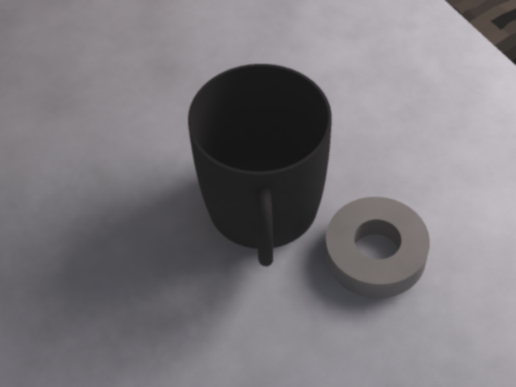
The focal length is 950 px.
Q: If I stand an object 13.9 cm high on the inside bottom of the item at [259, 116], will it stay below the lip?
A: No
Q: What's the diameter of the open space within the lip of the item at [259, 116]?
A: 8.7 cm
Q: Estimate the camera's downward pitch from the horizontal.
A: 55 degrees
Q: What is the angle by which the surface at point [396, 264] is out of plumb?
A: 90 degrees
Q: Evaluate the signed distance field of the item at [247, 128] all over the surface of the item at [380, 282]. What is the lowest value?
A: 1.2 cm
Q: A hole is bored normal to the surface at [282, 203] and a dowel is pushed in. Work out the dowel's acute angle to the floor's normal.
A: 88 degrees
